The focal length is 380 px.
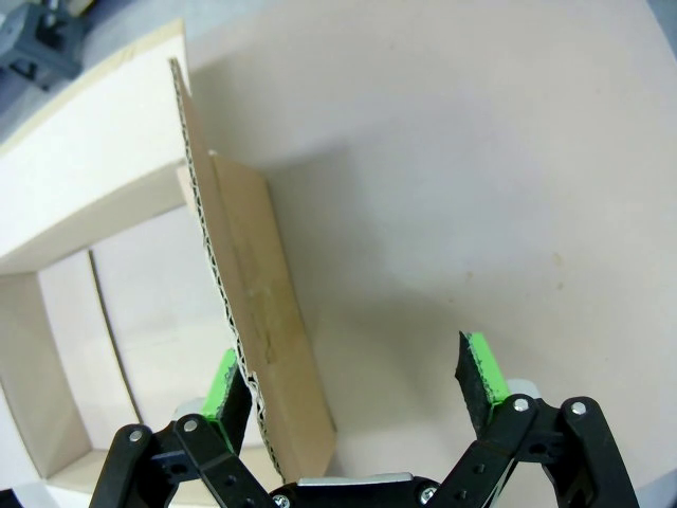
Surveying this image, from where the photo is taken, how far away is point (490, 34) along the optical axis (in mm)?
289

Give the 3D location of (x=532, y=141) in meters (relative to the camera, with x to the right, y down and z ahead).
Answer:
(0.165, -0.104, 0.290)

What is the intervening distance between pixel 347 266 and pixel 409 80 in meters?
0.170

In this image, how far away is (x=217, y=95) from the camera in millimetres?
339

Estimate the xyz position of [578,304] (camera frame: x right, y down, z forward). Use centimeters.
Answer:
(20.7, 3.5, 29.0)

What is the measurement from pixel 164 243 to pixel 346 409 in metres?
0.234

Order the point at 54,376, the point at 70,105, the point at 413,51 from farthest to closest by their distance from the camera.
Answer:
1. the point at 54,376
2. the point at 413,51
3. the point at 70,105

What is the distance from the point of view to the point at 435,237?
311 millimetres

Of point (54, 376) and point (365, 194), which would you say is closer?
point (365, 194)

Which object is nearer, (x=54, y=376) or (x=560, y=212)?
(x=560, y=212)

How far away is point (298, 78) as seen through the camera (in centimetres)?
32.3

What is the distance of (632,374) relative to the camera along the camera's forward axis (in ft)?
0.923

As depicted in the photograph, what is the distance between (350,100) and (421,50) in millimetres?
80

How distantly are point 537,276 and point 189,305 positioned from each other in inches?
12.45

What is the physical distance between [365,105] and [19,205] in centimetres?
33.6

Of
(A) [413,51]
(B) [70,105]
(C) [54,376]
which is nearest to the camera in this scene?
(B) [70,105]

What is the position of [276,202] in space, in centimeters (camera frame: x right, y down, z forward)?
(-5.5, -5.3, 33.4)

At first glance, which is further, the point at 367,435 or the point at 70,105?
the point at 367,435

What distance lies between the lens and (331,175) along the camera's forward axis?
32.3 cm

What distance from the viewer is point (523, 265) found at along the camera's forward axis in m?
0.298

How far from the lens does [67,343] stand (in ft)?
1.265

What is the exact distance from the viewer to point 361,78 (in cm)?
31.3

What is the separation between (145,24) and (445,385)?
5.564 feet
